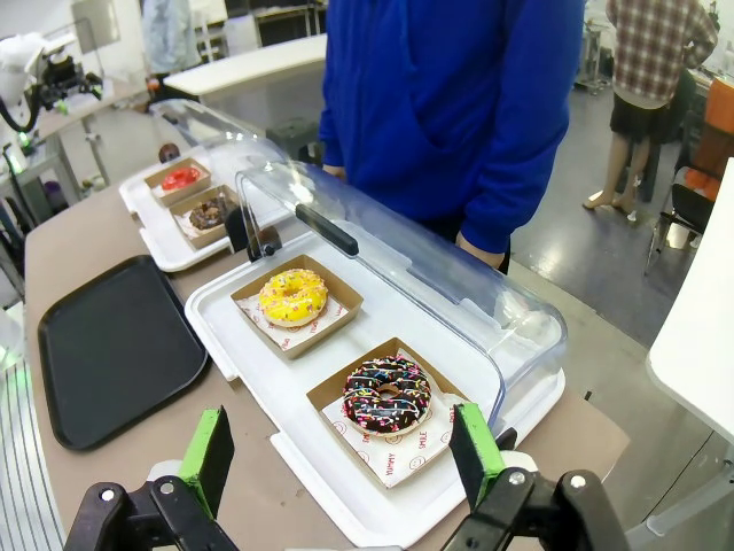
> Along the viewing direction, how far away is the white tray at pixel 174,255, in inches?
26.9 in.
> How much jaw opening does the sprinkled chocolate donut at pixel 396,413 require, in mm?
About 91 mm across.
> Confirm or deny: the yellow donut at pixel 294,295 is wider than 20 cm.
no
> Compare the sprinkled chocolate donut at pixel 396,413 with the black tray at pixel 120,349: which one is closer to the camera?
That would be the sprinkled chocolate donut.
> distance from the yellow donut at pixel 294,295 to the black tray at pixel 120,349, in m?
0.282 m or so.
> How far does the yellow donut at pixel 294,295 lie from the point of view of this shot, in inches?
It's roughly 21.8 in from the lens.
